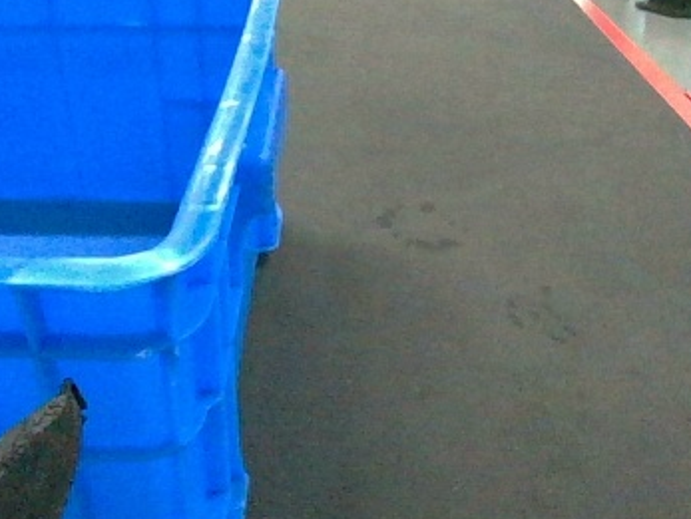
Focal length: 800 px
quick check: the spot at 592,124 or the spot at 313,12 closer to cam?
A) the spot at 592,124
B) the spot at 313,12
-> A
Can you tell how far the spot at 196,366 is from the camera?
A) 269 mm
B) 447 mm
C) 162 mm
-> A
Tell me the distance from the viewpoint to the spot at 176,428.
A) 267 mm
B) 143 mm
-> A
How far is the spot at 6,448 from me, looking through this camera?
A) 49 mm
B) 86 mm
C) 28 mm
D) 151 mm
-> B
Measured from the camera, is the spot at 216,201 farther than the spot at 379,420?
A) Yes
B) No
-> B
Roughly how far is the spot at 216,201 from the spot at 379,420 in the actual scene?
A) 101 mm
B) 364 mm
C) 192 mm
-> C
